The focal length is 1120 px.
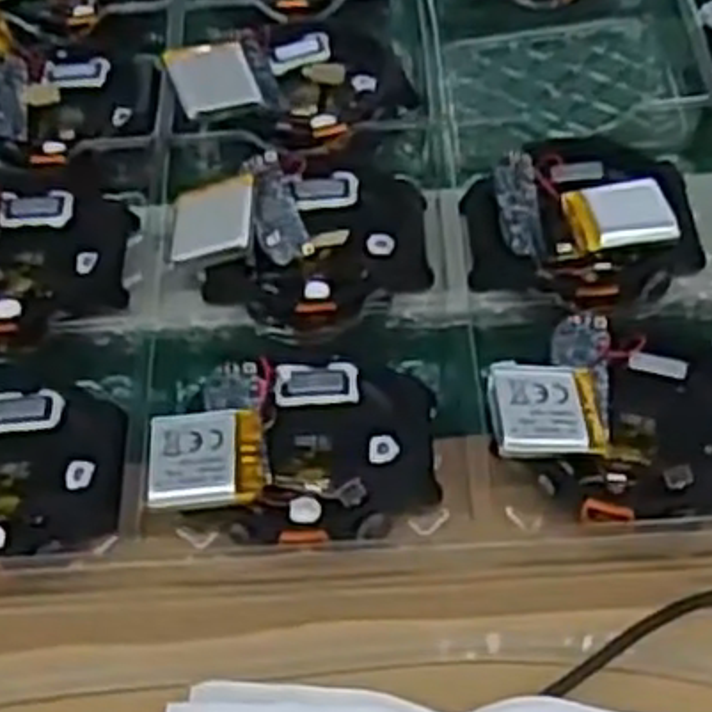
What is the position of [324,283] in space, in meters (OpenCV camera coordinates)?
(-0.008, -0.017, 0.267)

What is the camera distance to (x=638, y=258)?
26.1 centimetres

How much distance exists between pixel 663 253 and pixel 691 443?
0.048 metres

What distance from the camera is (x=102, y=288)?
0.885 ft

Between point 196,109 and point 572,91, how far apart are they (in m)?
0.103

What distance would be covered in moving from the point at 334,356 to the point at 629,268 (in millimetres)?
71

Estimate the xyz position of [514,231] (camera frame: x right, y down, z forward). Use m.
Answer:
(0.037, -0.029, 0.267)

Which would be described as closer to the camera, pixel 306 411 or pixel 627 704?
pixel 627 704

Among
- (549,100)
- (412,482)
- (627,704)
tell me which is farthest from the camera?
(549,100)

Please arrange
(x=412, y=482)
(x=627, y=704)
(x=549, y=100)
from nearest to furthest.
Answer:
(x=627, y=704)
(x=412, y=482)
(x=549, y=100)

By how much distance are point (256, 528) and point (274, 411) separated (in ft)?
0.105

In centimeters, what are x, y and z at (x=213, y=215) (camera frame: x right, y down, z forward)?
(-3.4, -3.4, 27.2)

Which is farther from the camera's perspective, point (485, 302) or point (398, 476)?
point (485, 302)

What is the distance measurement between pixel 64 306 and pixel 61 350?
0.039ft

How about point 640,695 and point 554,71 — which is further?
point 554,71

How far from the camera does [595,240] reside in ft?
0.846

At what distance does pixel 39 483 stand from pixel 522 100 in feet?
0.549

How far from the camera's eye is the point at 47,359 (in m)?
0.256

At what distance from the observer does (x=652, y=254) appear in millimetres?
260

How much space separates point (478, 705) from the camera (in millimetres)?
210

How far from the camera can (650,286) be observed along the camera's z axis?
0.260 meters

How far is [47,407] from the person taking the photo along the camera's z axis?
0.249 meters

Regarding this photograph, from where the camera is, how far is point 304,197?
28.3 centimetres
